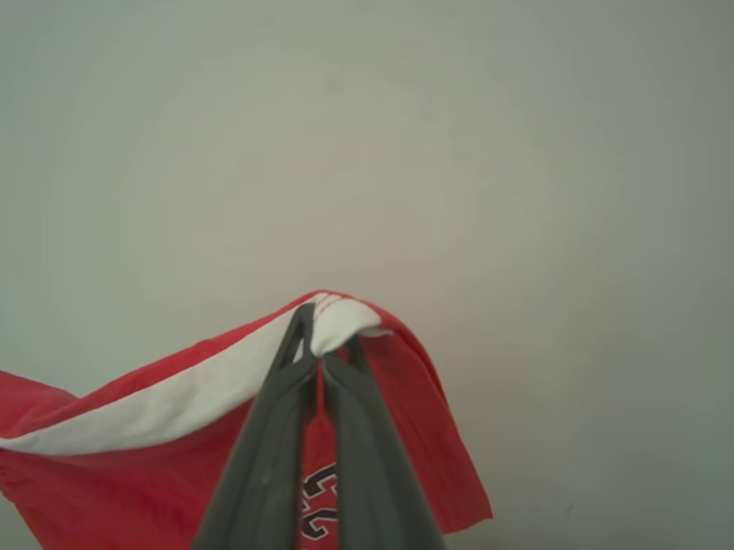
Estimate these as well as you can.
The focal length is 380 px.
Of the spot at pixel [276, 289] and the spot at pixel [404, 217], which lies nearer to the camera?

The spot at pixel [404, 217]

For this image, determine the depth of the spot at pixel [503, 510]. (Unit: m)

0.294 m

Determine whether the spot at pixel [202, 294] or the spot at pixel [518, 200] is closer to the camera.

The spot at pixel [518, 200]

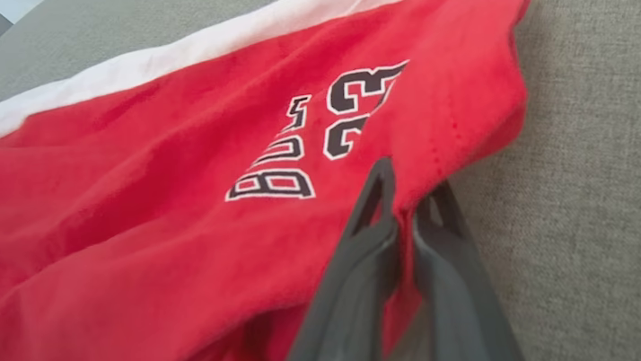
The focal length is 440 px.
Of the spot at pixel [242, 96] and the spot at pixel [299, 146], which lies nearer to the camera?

The spot at pixel [299, 146]

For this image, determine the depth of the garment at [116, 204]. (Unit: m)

0.169 m

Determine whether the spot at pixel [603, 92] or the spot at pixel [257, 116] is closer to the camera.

The spot at pixel [603, 92]

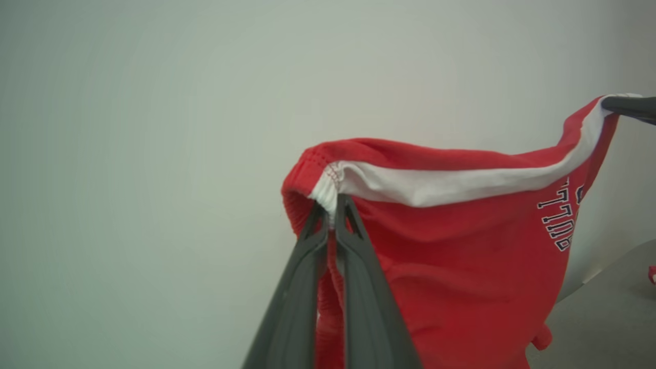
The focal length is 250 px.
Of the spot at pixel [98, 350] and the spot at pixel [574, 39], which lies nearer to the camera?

The spot at pixel [98, 350]

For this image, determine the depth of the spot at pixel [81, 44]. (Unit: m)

0.236 m

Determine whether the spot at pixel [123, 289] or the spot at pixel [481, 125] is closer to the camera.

The spot at pixel [123, 289]

